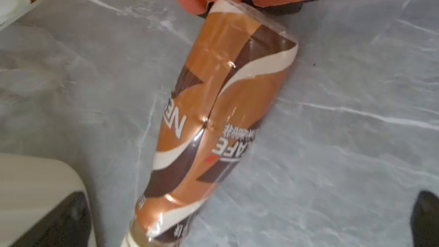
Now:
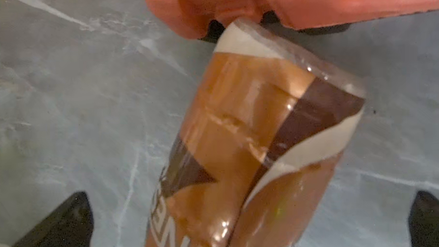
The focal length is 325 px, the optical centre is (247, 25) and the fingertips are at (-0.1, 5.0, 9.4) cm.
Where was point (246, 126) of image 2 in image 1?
[220, 51]
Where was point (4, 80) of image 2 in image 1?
[57, 51]
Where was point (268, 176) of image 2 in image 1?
[234, 78]
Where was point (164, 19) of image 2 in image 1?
out of view
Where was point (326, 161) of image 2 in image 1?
[270, 76]
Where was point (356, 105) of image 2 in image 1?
[288, 44]
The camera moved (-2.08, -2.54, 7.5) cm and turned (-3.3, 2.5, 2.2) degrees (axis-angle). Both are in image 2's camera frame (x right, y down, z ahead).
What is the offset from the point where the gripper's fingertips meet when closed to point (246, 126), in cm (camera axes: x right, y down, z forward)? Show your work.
In image 1: (220, 51)
Lens distortion: small
Corrected for the turn = (220, 51) rotated by (3.3, -2.5, -2.2) degrees = (206, 34)
Disparity in y = 34 - 126 = -92 px
Pixels from centre = 34 - 25 = 9 px
Depth = (focal length × move down - pixels from centre × move ahead) / disparity = (325 × (-2.54) - 9 × 7.5) / (-92) = (-825.5 - 67.5) / (-92) = -893 / (-92) = 9.7 cm
Right of the camera ≈ 0.0 cm
Down from the camera ≈ 2.8 cm
Offset = (right, down, depth) - fingertips = (0.0, 2.8, 9.7) - (-0.1, 5.0, 9.4) = (0.1, -2.2, 0.3) cm
Between the fingers? no
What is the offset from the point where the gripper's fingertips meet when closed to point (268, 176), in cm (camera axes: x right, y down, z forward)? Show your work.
In image 1: (234, 78)
Lens distortion: small
Corrected for the turn = (234, 78) rotated by (3.3, -2.5, -2.2) degrees = (222, 60)
Disparity in y = 60 - 176 = -116 px
Pixels from centre = 60 - 25 = 35 px
Depth = (focal length × move down - pixels from centre × move ahead) / disparity = (325 × (-2.54) - 35 × 7.5) / (-116) = (-825.5 - 262.5) / (-116) = -1088 / (-116) = 9.4 cm
Right of the camera ≈ 0.6 cm
Down from the camera ≈ 4.1 cm
Offset = (right, down, depth) - fingertips = (0.6, 4.1, 9.4) - (-0.1, 5.0, 9.4) = (0.7, -0.9, 0.0) cm
Between the fingers? yes
